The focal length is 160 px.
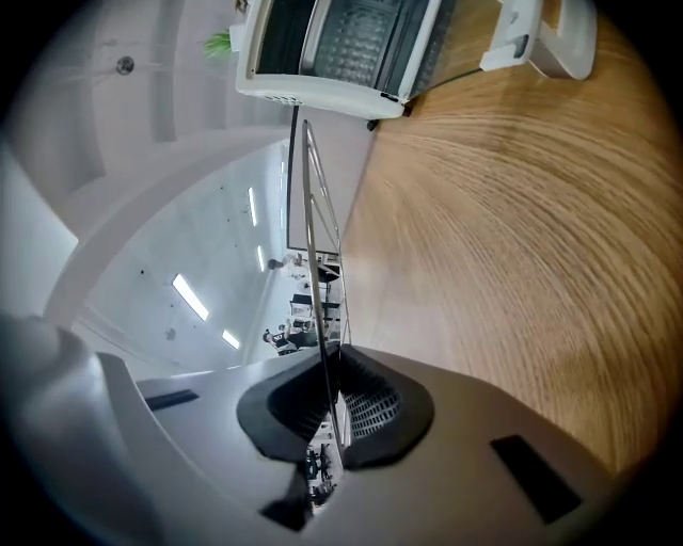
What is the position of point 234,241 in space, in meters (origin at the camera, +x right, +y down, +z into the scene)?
(-3.379, -0.831, 4.498)

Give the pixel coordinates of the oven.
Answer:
[343, 48]

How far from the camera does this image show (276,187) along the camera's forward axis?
14.194ft

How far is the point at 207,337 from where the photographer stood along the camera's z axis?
3.333m

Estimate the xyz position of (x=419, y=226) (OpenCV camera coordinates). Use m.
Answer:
(0.088, -0.047, 0.168)

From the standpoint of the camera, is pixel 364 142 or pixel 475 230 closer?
pixel 475 230

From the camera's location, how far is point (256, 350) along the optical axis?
187.14 inches

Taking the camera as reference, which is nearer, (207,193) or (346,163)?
(346,163)

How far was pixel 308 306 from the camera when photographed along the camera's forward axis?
3156mm

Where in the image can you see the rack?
[308,203]

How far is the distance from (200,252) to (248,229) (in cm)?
218.0

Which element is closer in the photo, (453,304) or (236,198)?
(453,304)

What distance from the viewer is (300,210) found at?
0.575 meters

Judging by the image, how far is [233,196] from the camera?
3.881 m

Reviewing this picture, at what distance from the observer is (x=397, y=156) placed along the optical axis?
9.27 inches

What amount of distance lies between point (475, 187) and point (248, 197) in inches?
217.69

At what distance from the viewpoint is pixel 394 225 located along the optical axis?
232 mm

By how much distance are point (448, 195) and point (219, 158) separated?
2.229 meters

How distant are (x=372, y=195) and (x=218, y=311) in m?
5.263
